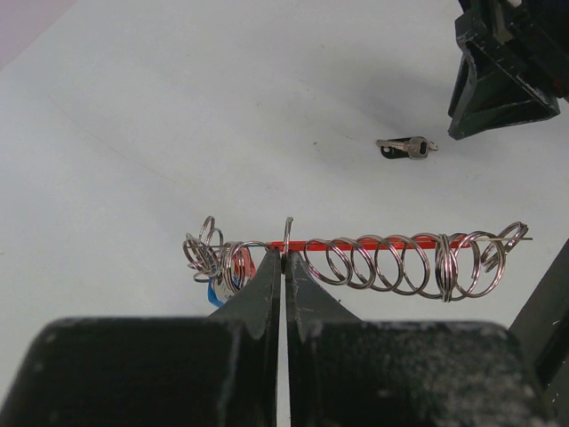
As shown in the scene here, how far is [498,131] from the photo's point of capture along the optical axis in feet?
1.137

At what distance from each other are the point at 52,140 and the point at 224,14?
275 millimetres

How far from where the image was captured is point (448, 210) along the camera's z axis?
1.081 ft

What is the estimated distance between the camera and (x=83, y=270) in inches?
14.51

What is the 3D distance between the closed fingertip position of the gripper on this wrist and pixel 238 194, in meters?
0.229

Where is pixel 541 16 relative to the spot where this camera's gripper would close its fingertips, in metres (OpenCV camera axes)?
(0.139, -0.125, 0.036)

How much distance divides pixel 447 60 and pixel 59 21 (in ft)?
1.767

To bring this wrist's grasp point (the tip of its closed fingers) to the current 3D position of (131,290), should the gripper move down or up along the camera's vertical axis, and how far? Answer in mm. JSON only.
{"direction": "down", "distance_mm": 58}

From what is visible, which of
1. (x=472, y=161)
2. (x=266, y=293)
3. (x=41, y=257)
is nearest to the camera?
(x=266, y=293)

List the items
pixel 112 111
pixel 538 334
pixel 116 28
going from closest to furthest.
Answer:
pixel 538 334
pixel 112 111
pixel 116 28

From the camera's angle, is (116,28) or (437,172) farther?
(116,28)

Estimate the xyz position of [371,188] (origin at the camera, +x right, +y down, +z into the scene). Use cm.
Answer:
(8.4, -2.8, 34.9)

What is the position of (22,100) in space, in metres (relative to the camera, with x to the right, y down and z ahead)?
(-0.359, -0.157, 0.466)

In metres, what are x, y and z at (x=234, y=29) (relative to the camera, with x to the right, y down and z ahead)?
(-0.069, -0.241, 0.446)

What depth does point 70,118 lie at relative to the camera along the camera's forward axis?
1.448 feet

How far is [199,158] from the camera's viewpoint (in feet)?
1.284

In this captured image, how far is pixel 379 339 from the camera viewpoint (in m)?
0.033

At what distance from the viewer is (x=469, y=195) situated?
0.331 m

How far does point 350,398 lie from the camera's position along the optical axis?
30 millimetres

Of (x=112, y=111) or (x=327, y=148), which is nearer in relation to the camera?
(x=327, y=148)

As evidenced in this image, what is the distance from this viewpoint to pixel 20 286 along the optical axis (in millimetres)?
374

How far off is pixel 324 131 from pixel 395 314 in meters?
0.200

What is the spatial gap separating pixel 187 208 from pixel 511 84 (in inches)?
12.12

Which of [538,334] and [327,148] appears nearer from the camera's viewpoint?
[538,334]

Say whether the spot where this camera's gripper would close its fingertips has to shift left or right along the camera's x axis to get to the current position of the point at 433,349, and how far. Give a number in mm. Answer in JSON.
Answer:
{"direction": "right", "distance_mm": 16}

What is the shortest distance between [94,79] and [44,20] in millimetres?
144

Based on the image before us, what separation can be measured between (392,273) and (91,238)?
32.0 centimetres
